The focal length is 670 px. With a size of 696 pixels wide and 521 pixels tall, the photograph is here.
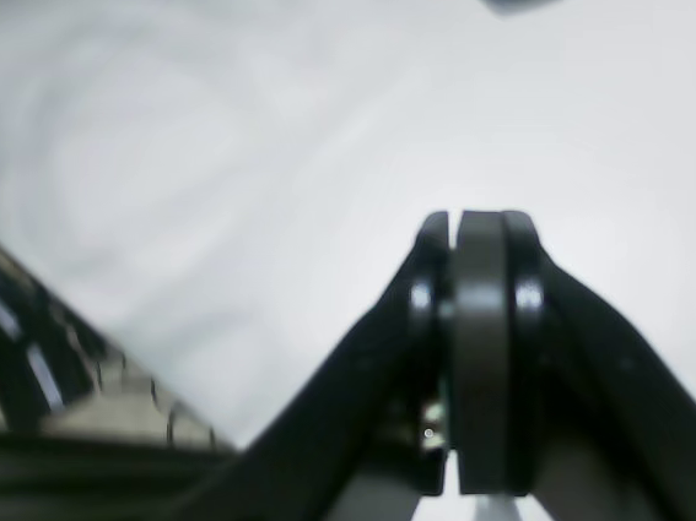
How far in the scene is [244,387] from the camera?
1.089 feet

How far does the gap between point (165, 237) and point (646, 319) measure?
240mm

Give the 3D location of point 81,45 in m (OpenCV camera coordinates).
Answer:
(-0.139, -0.115, 0.404)

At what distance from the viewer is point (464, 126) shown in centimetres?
34.4

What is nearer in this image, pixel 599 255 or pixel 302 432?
pixel 302 432

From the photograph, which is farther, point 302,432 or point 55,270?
point 55,270

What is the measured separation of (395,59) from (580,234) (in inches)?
5.35

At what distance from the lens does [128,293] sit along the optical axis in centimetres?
35.8

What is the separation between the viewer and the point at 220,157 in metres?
0.368

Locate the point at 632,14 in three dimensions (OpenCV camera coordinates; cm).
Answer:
(15.2, -13.3, 34.2)

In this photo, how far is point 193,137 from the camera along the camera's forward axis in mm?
374

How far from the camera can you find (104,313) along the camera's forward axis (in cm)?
35.8

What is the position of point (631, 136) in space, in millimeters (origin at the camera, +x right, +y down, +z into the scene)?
(144, -64, 324)

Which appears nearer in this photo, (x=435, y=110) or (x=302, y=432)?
(x=302, y=432)

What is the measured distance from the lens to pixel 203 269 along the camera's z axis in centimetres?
35.3

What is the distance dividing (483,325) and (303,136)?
283mm

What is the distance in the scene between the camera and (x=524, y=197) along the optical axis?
327 millimetres

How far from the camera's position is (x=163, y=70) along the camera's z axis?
0.389 meters

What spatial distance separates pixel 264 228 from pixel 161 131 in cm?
7.9

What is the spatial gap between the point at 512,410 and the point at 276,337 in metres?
0.251

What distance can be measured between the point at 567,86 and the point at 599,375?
0.296m
